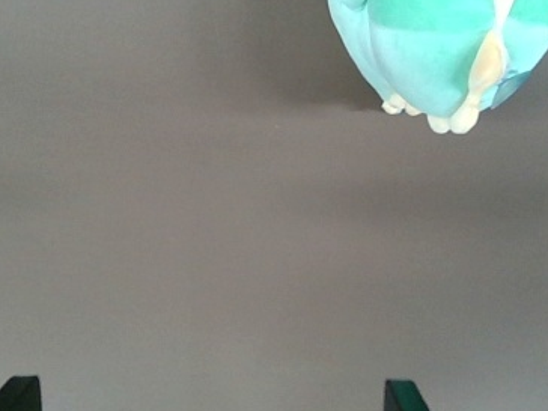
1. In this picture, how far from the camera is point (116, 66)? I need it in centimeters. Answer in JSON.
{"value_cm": 46.2}
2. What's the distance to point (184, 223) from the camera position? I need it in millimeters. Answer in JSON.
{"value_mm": 521}
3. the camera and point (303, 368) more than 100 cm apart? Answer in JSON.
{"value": false}
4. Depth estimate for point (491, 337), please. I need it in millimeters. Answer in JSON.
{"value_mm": 585}
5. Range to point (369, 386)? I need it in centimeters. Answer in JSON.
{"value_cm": 60.5}
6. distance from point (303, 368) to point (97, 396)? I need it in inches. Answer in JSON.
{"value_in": 8.4}
